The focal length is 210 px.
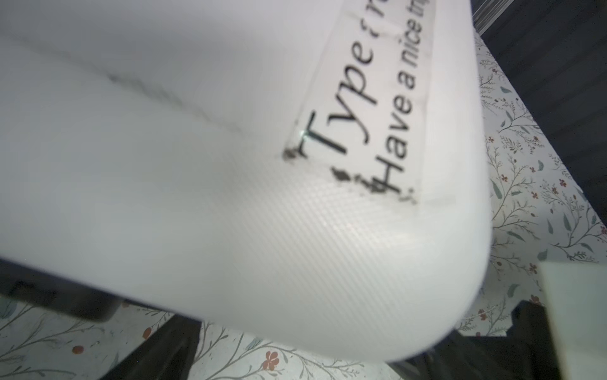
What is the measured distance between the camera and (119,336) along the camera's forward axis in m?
0.186

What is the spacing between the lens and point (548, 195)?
38.4cm

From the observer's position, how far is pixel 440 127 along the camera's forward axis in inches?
2.40

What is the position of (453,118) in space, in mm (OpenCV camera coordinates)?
(45, -20, 64)

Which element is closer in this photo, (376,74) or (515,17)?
(376,74)

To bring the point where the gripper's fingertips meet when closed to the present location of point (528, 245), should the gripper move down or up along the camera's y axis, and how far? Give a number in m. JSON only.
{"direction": "down", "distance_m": 0.030}

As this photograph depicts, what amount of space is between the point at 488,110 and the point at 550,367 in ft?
1.567

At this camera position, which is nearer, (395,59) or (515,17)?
(395,59)

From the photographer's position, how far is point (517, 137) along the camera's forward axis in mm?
425

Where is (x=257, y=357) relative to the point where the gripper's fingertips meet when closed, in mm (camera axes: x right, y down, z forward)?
(-44, 99, 110)

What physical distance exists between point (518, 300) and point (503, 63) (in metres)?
0.575

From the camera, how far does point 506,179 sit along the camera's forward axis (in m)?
0.374

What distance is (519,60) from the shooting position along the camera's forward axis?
1.734 ft

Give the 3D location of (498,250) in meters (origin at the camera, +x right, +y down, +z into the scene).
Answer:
(0.289, 0.083, 0.316)

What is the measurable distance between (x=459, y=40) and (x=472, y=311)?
319 millimetres

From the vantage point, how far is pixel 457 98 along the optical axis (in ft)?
0.220

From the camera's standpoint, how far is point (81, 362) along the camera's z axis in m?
0.175

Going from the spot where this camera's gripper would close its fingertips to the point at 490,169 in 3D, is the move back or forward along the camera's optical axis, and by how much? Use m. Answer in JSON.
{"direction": "forward", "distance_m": 0.278}

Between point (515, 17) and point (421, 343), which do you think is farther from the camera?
point (515, 17)

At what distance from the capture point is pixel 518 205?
1.171 ft

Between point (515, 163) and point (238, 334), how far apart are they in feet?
1.726

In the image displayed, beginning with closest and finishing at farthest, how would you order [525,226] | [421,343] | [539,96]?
[421,343] → [525,226] → [539,96]

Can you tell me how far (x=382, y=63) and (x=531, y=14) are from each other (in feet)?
2.486

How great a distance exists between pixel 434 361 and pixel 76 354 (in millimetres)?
266

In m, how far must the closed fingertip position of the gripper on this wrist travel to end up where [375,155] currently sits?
0.074

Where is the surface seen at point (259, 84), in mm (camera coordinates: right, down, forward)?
(-11, -24, 53)

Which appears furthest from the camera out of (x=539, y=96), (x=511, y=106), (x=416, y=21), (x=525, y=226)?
(x=539, y=96)
